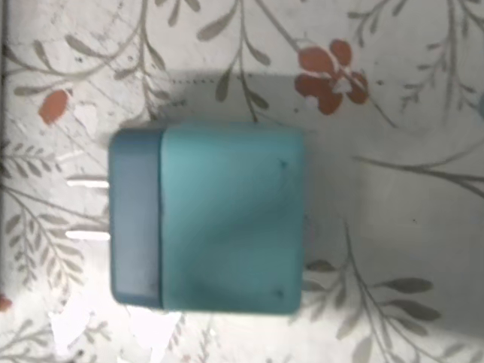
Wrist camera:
> For a two-finger grasp, how wide is the teal plug at [205, 186]? A rough figure will do. Tell me briefly.
That'd be about 2in.
> What's the range from the camera to the teal plug at [205, 186]? A rough figure will do. Tell me briefly.
Somewhere near 5in.
